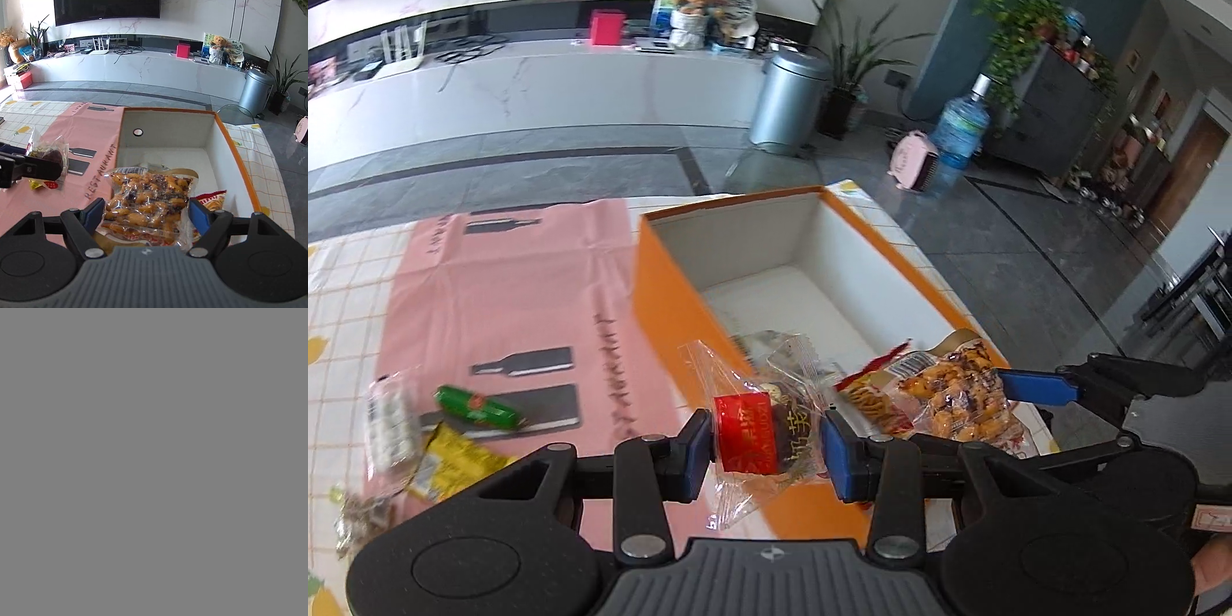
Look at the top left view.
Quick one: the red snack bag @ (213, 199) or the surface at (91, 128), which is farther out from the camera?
surface at (91, 128)
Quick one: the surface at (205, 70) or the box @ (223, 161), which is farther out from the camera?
surface at (205, 70)
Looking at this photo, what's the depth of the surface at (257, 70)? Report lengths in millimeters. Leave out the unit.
1281
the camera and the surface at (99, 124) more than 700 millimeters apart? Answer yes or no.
no
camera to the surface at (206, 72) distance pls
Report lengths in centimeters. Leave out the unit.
148.8
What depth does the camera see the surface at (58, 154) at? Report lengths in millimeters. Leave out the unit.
149
